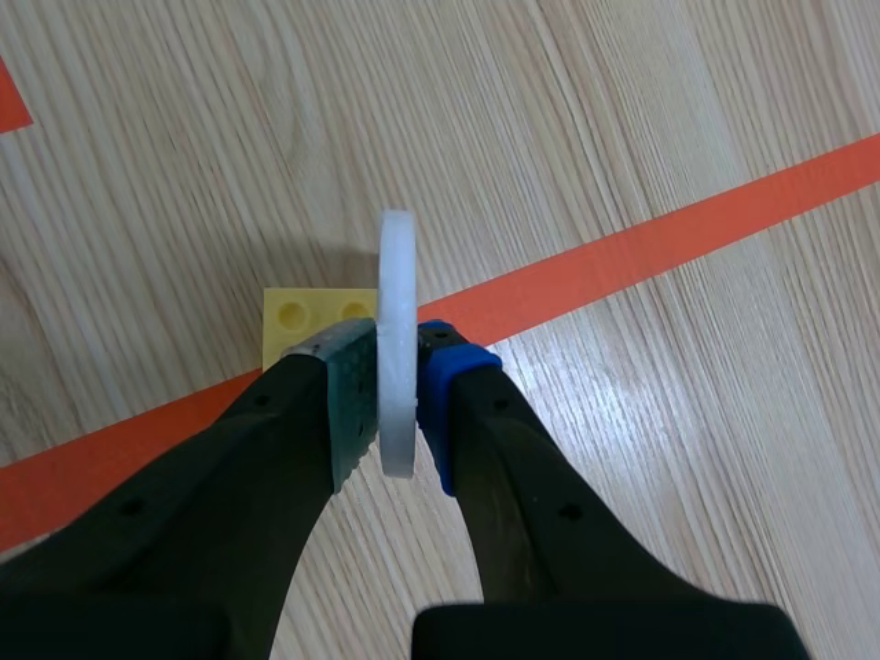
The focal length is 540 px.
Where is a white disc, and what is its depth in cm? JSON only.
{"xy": [398, 332], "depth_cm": 9.2}
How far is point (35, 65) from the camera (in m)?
0.15
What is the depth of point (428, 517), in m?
0.17
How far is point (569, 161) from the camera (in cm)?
20.0
